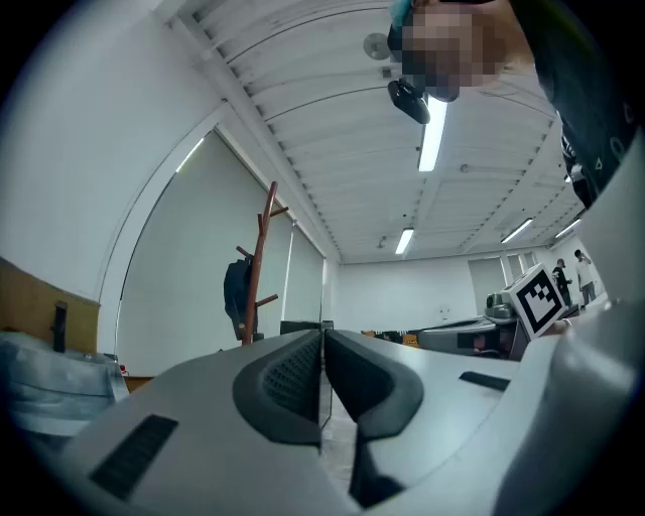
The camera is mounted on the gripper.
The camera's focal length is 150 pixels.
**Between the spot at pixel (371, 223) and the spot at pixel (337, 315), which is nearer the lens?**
Of the spot at pixel (337, 315) and the spot at pixel (371, 223), the camera is closer to the spot at pixel (371, 223).

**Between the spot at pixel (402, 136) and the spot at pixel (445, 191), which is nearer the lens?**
Of the spot at pixel (445, 191) and the spot at pixel (402, 136), the camera is closer to the spot at pixel (402, 136).

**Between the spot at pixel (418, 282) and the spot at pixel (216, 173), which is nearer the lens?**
Of the spot at pixel (216, 173) and the spot at pixel (418, 282), the camera is closer to the spot at pixel (216, 173).

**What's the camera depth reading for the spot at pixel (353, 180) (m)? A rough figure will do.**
Measured from the camera, the spot at pixel (353, 180) is 2.2 m away.

